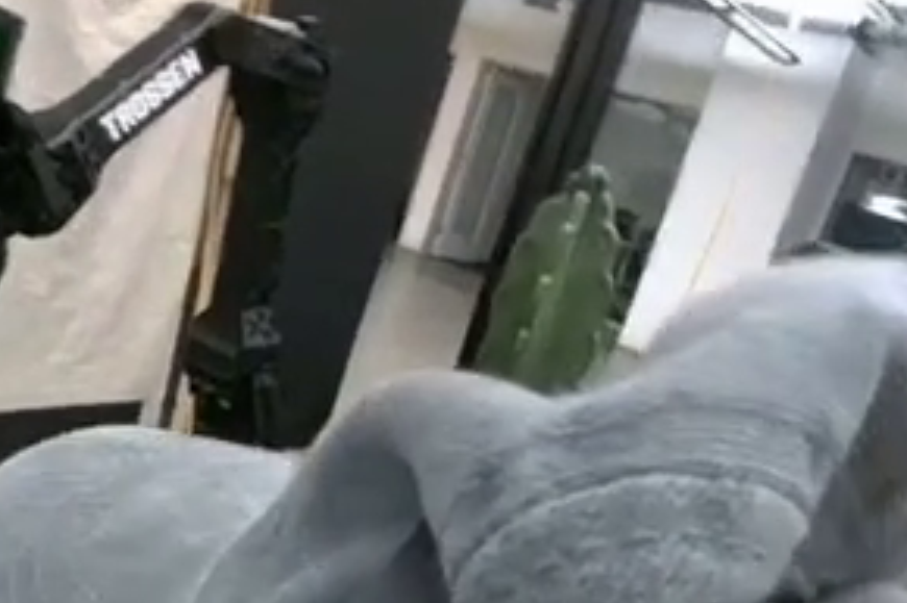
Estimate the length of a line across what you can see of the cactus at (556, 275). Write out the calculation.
Physical size ≈ 6.7 cm
Edges: (508, 263), (617, 292)
Size in the image = √((617 - 508)² + (292 - 263)²) = 113 px
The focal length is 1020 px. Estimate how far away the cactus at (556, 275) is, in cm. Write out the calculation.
Distance from the camera = focal length × physical size / size in the image = 1020 × 6.7 / 113 = 60.5 cm
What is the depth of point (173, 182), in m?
2.67
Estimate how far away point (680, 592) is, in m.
0.08
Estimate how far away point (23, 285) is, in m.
2.48
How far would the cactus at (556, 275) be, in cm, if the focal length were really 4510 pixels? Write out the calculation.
Distance from the camera = focal length × physical size / size in the image = 4510 × 6.7 / 113 = 267.4 cm
